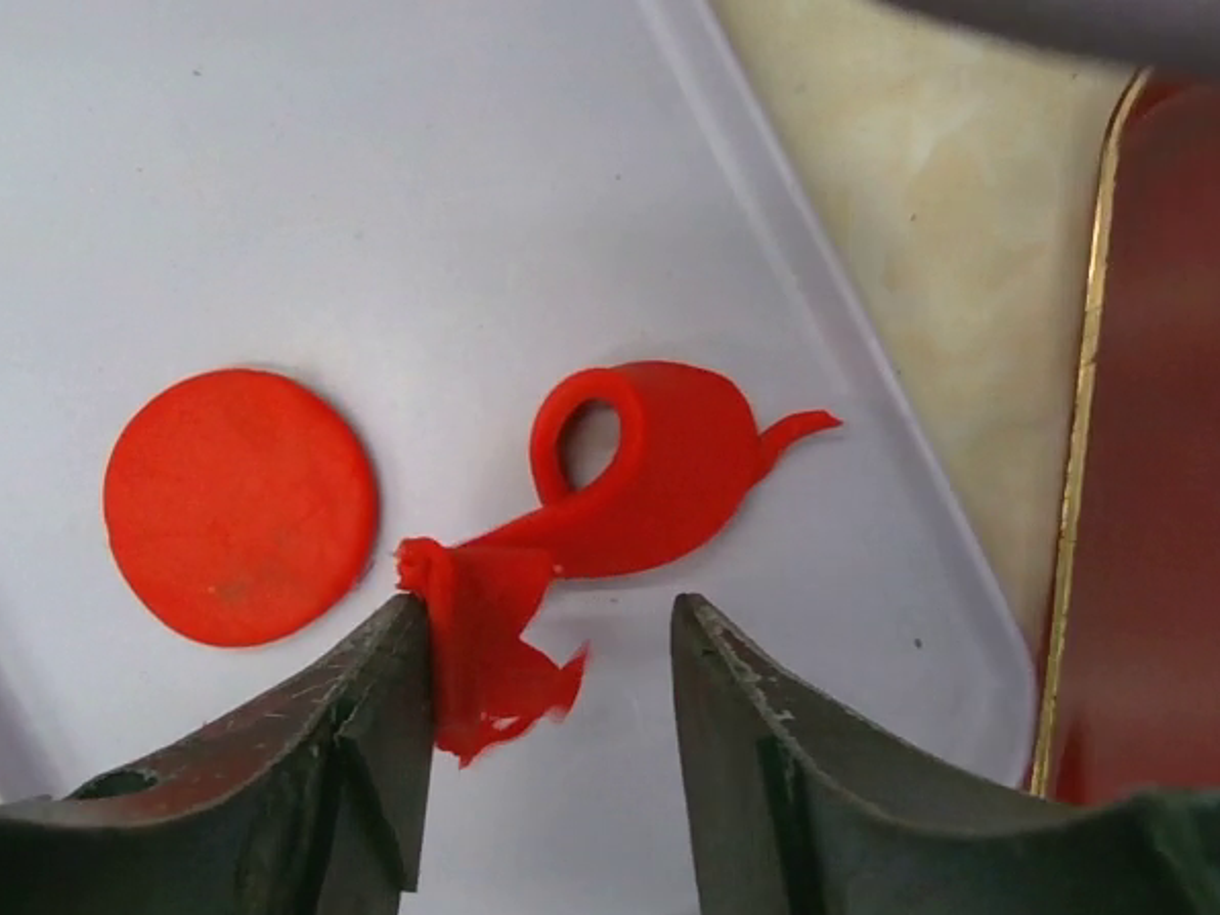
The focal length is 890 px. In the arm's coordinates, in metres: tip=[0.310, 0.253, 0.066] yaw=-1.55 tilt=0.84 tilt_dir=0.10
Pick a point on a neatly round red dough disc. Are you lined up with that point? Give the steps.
Neatly round red dough disc: at (238, 482)
Going straight down, the gripper lands at: (570, 587)
Error right in the image ~ -0.076 m
Error up in the image ~ 0.022 m
Image right, in the arm's axes = (cos(yaw), sin(yaw)) = (cos(-1.55), sin(-1.55)) = (0.021, -1.000)
Image up, in the arm's axes = (-sin(yaw), cos(yaw)) = (1.000, 0.021)
Move = error right * image right + error up * image up = -0.076 * (0.021, -1.000) + 0.022 * (1.000, 0.021) = (0.020, 0.076) m
New position = tip + move = (0.310, 0.253) + (0.020, 0.076) = (0.330, 0.329) m
Length of the move = sqrt(0.020**2 + 0.076**2) = 0.079 m
Lined up (within 0.02 m)? 0.079 >= 0.02, so no
